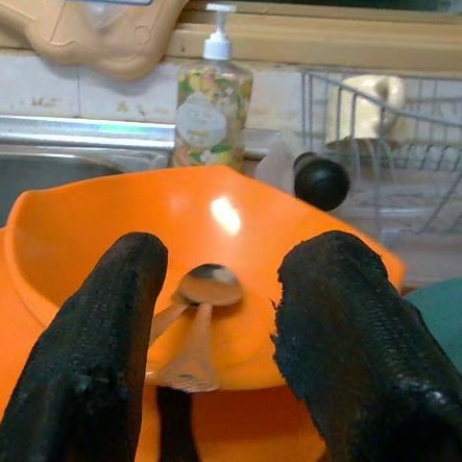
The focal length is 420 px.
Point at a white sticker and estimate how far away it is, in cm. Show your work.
Position in the image: (199, 122)
Opposite edges: (181, 105), (218, 142)
Size in the image = √((218 - 181)² + (142 - 105)²) = 52 px
True size ≈ 5.8 cm
Distance from the camera = focal length × true size / size in the image = 420 × 5.8 / 52 = 46.8 cm
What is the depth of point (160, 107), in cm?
57.6
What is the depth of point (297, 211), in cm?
27.8
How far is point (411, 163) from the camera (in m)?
0.449
